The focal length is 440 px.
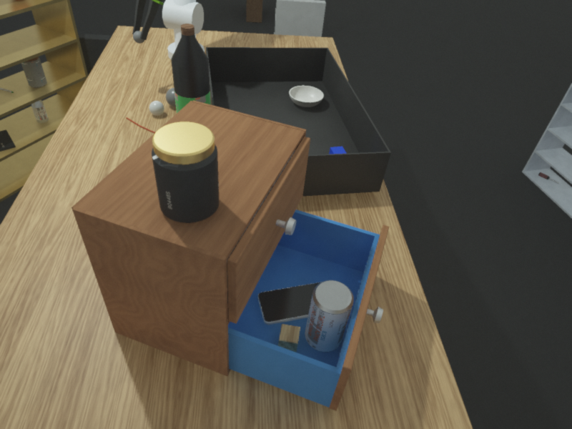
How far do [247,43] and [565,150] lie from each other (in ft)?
6.382

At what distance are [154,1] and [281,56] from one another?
1.388ft

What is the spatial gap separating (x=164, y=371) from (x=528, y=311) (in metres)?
1.666

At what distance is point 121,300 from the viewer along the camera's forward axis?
0.675 metres

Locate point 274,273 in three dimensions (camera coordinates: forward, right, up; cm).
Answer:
(87.2, -2.4, -11.8)

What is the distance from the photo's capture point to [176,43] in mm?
1527

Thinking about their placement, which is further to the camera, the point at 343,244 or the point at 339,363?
the point at 343,244

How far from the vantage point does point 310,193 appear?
3.492 ft

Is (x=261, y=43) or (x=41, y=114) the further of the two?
(x=41, y=114)

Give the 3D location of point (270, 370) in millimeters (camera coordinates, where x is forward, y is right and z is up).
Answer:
(676, -24, -242)

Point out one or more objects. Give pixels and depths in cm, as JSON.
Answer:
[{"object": "phone", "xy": [286, 303], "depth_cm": 81.1}, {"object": "jar", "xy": [186, 171], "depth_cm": 49.8}, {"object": "ball", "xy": [156, 108], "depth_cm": 125.2}, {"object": "bowl", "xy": [306, 96], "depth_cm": 142.0}]

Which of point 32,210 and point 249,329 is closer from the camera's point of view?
point 249,329

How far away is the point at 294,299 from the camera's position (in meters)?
0.818

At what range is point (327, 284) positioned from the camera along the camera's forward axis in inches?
27.87

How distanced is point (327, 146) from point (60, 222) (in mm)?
701

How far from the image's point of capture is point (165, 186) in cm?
51.9

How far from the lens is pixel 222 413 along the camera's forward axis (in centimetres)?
67.3

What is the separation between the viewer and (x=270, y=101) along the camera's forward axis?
138.8 cm
